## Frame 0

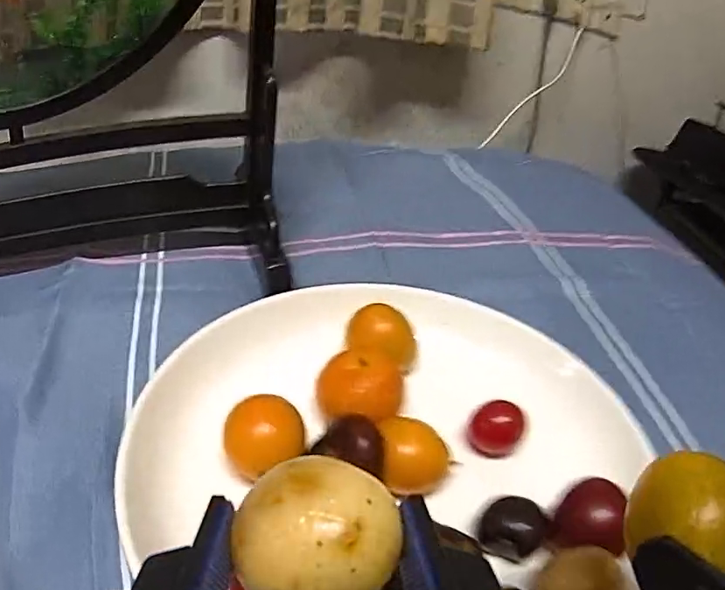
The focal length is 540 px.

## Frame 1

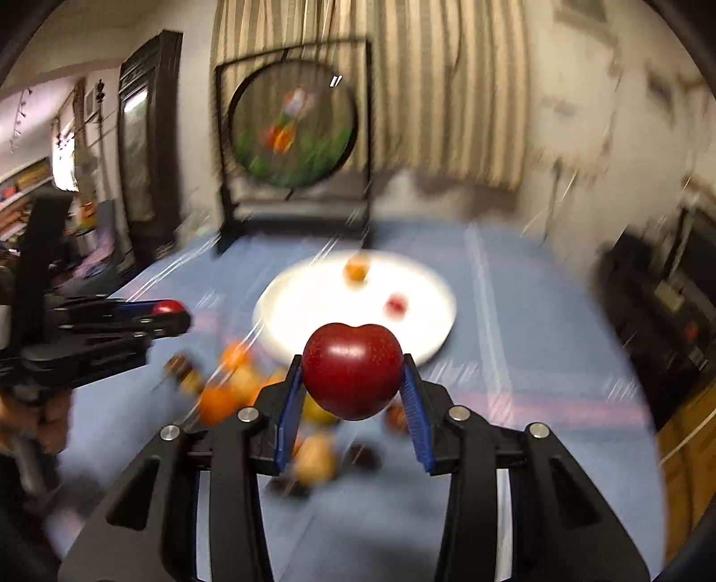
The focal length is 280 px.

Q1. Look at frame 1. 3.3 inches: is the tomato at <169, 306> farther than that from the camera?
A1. Yes

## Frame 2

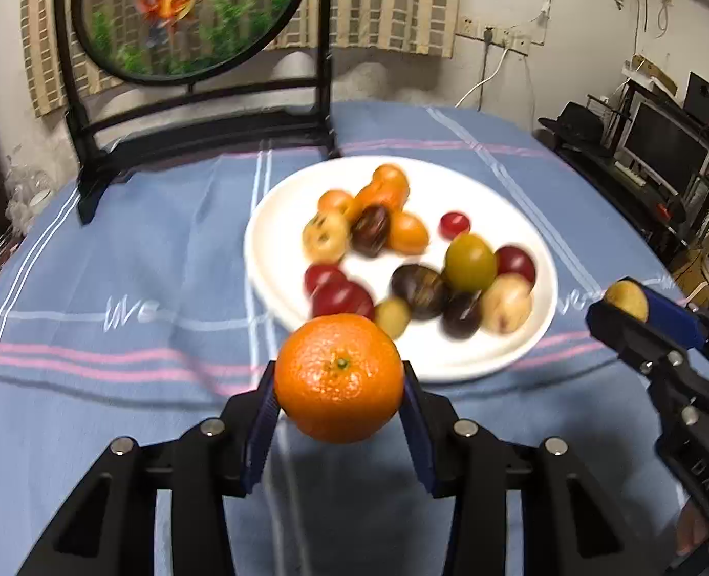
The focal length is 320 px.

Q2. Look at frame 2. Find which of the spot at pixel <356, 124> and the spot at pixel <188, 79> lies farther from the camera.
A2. The spot at pixel <356, 124>

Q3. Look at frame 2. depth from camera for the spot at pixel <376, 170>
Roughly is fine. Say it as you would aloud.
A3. Twelve inches

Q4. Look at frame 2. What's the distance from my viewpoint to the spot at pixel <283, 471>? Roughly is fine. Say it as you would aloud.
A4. Six inches

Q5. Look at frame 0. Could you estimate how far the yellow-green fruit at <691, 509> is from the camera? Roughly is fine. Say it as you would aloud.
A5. Four inches

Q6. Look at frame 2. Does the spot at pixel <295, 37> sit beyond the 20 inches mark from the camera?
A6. Yes

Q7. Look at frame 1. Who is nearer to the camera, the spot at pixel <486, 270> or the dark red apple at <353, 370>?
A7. The dark red apple at <353, 370>

